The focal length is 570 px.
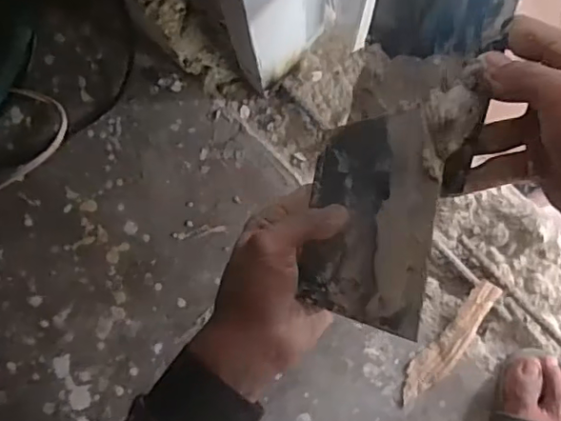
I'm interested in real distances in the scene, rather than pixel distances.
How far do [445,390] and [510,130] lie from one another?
32.8 cm

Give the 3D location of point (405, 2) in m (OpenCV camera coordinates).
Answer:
(0.083, -0.139, 0.377)

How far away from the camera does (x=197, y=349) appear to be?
1.189 ft

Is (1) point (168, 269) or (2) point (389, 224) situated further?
(1) point (168, 269)

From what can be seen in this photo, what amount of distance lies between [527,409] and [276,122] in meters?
0.377

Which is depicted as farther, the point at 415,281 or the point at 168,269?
the point at 168,269

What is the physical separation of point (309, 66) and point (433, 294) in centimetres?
27.8

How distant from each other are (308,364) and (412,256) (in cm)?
27.6

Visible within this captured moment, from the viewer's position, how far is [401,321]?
1.090 ft

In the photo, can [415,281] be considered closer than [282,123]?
Yes

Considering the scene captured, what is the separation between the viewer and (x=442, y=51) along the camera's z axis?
0.359 meters

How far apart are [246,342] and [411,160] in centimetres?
15.6

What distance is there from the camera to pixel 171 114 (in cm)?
61.7

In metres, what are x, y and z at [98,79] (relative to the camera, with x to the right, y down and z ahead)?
(-0.202, -0.146, 0.629)

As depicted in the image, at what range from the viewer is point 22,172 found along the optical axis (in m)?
0.623

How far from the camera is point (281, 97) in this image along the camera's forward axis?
24.24 inches

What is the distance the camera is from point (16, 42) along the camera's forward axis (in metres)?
0.623

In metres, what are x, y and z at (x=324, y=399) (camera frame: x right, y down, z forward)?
(0.045, 0.194, 0.579)

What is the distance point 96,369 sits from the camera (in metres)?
0.590

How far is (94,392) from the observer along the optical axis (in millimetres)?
588

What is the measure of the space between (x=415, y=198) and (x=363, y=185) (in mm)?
41
